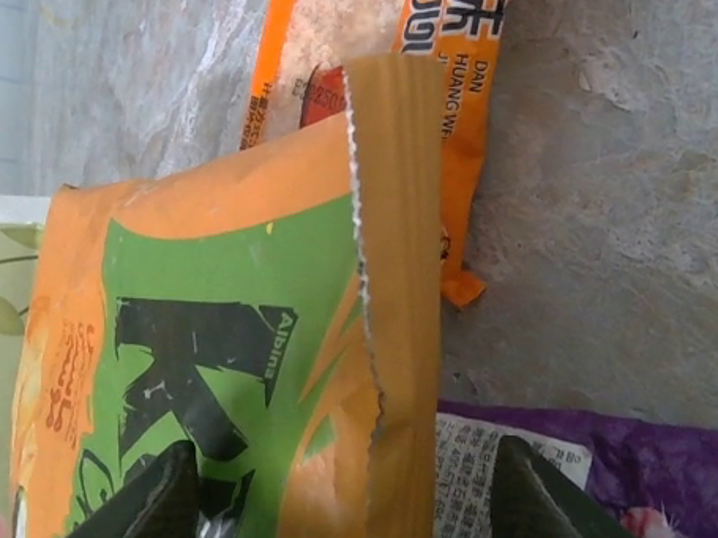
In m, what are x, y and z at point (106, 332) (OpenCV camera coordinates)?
(-0.053, 0.013, 0.127)

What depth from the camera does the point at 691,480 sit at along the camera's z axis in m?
0.08

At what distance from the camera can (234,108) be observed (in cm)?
22.0

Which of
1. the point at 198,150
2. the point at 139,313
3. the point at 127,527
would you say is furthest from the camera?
the point at 198,150

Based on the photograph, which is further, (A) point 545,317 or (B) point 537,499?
(A) point 545,317

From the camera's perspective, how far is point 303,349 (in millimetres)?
83

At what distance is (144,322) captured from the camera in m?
0.12

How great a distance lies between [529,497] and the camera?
0.258ft

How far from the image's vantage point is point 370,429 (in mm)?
72

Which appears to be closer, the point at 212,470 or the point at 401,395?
the point at 401,395

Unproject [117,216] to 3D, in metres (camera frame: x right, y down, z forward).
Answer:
(-0.052, -0.011, 0.131)

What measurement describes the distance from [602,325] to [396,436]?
0.05m

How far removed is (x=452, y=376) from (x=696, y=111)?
0.07m

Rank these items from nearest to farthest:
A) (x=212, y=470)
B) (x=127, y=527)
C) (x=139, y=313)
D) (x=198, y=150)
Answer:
(x=127, y=527) < (x=212, y=470) < (x=139, y=313) < (x=198, y=150)

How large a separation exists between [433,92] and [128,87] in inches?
11.11

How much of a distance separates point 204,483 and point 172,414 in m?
0.01

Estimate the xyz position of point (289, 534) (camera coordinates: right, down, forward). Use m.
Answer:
(-0.009, 0.034, 0.081)

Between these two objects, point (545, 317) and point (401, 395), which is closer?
point (401, 395)

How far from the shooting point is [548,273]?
0.386 ft

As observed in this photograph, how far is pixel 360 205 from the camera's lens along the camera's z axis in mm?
69

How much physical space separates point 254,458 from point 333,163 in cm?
4.3

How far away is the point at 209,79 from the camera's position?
0.774 feet
